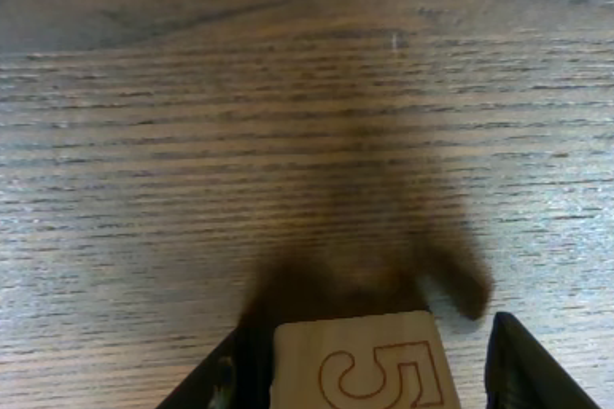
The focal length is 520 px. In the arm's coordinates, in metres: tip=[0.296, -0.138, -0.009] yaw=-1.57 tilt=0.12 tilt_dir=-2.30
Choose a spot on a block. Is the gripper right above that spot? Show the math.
Block: pixel (363, 400)
Where the gripper would land: (353, 352)
Gap right in the image ≈ 0.001 m
Gap up in the image ≈ 0.005 m, after correcting for the viewing angle (in raw pixels, the point is below the landing spot)
Image right, in the arm's axes = (cos(yaw), sin(yaw)) = (cos(-1.57), sin(-1.57)) = (0.001, -1.000)
Image up, in the arm's axes = (-sin(yaw), cos(yaw)) = (1.000, 0.001)
Move = gap right · image right + gap up · image up = 0.001 · (0.001, -1.000) + 0.005 · (1.000, 0.001) = (0.005, -0.001) m
Target = tip + move = (0.296, -0.138) + (0.005, -0.001) = (0.301, -0.139) m
Distance to move = √(0.005² + (-0.001)²) = 0.005 m
Lined up (within 0.02 m)? 0.005 < 0.02, so yes
